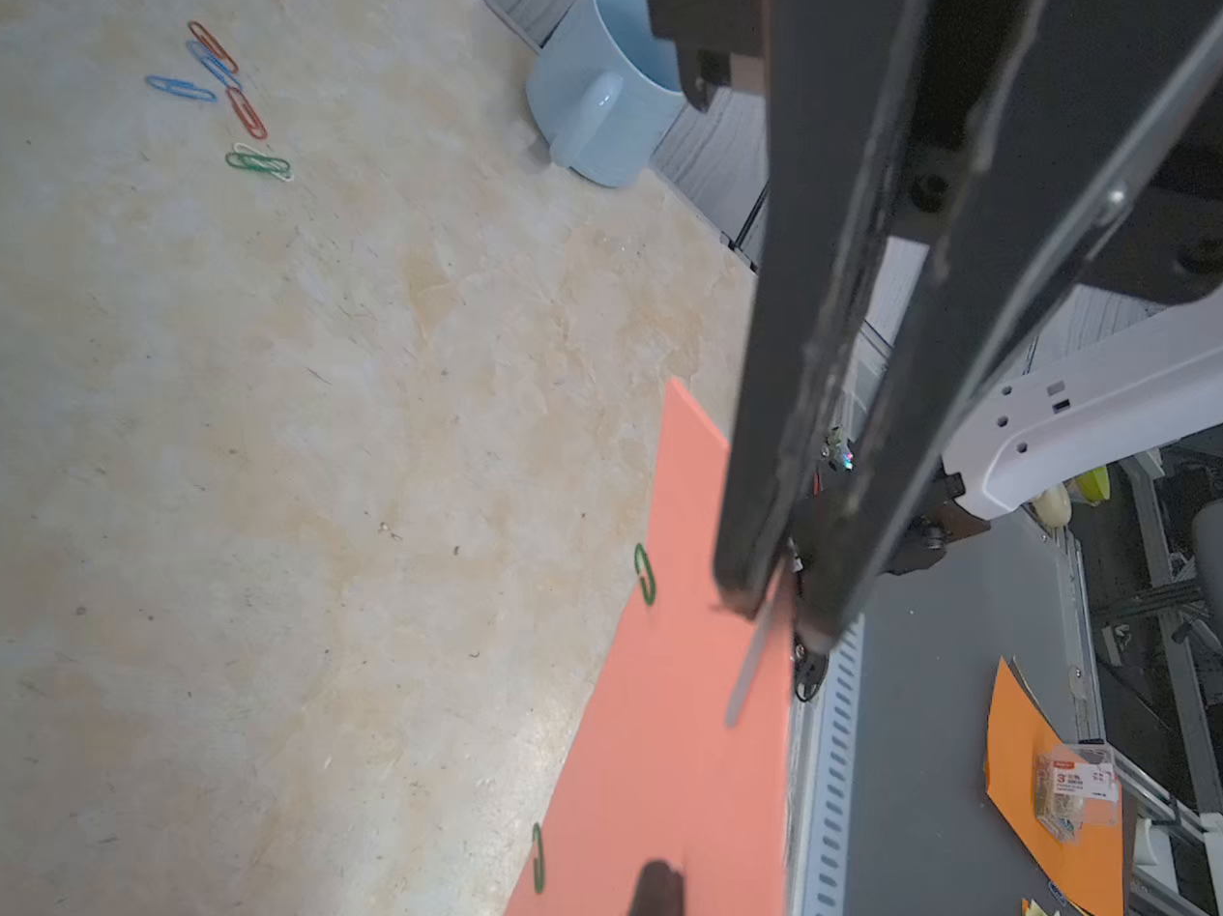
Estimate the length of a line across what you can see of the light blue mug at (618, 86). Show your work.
True span ≈ 9.8 cm
Endpoints: (547, 42), (673, 120)
Span in pixels = √((673 - 547)² + (120 - 42)²) = 148 px
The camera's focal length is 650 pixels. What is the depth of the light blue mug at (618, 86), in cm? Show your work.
Depth = focal length × true span / span in pixels = 650 × 9.8 / 148 = 43.0 cm
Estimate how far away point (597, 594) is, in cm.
38.3
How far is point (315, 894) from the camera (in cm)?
25.4
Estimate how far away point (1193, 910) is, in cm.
73.5
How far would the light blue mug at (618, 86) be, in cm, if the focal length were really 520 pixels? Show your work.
Depth = focal length × true span / span in pixels = 520 × 9.8 / 148 = 34.4 cm
